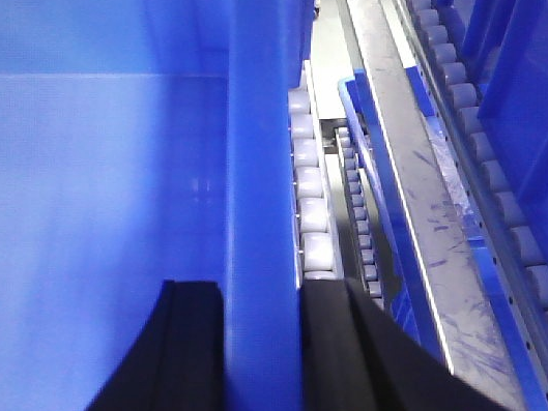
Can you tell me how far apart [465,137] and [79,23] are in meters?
0.345

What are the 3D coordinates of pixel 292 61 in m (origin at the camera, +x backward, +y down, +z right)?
(-0.398, -0.114, 0.015)

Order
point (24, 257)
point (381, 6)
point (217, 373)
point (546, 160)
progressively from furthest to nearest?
point (381, 6) → point (546, 160) → point (24, 257) → point (217, 373)

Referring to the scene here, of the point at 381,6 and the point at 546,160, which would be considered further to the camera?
the point at 381,6

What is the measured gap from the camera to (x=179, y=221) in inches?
11.54

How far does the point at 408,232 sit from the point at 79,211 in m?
0.233

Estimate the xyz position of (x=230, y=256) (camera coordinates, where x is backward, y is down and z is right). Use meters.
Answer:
(-0.107, 0.011, -0.009)

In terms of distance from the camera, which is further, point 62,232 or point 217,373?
point 62,232

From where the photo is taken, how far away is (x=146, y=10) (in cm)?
27.5

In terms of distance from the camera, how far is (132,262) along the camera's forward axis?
0.915ft

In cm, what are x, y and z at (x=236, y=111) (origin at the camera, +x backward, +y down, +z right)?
(-13.1, -2.5, -1.0)

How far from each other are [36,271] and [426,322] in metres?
0.248

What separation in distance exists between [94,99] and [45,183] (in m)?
0.061

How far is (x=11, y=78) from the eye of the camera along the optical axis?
0.322 m

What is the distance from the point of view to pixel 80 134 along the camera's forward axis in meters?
0.304

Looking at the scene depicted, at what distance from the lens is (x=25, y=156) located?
301mm

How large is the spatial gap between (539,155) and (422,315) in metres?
0.138

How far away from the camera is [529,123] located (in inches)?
15.28

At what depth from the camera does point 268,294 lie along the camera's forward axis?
102 millimetres

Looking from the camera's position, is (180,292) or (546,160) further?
(546,160)

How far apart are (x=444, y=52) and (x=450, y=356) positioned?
34.2 cm

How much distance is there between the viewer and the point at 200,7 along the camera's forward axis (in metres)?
0.274

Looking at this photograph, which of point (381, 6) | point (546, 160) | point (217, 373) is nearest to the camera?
point (217, 373)
